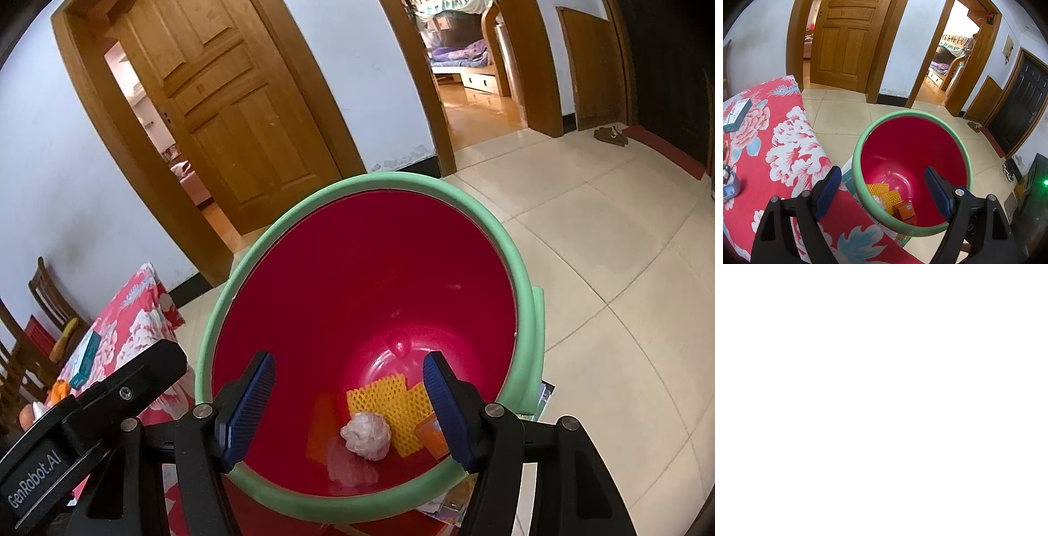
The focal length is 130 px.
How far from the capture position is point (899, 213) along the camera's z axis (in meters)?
0.307

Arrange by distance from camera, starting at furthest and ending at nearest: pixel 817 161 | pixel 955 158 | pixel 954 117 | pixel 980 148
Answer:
pixel 954 117 → pixel 980 148 → pixel 955 158 → pixel 817 161

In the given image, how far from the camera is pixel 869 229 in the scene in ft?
0.317

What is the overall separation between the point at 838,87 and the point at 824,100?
32.5 cm

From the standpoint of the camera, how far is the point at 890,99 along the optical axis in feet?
4.457

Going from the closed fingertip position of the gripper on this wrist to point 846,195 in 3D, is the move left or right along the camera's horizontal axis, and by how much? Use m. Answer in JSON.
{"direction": "left", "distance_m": 0.040}

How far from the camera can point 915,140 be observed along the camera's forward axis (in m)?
0.322

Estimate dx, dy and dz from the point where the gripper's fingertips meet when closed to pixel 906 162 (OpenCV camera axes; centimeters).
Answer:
(7.4, 6.1, 27.0)

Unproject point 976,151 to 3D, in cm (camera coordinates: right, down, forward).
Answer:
(117.9, 22.5, 126.7)

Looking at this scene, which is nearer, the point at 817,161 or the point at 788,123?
the point at 817,161

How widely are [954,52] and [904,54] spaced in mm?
2641

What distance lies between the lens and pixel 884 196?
0.363 metres

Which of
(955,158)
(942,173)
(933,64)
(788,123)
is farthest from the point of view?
(933,64)

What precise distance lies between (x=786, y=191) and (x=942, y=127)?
1.034ft

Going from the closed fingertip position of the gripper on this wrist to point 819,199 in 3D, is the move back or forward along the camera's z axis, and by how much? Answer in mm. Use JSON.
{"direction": "back", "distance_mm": 60}

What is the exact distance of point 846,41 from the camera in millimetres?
1026

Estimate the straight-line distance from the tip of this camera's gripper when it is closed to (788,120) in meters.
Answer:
0.173

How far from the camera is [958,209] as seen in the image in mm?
55

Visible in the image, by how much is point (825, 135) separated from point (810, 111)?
0.357m

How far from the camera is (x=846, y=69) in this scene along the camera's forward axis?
124.9 centimetres

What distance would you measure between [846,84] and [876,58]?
19.76 inches

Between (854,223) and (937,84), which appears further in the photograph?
(937,84)

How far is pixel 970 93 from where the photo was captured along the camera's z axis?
1.472 m

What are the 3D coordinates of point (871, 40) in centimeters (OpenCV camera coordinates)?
(-12.5, -95.9, 101.2)

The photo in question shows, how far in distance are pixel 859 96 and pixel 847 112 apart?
0.370 meters

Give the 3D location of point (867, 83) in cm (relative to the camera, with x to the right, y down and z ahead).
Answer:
(-19.5, -58.8, 134.8)
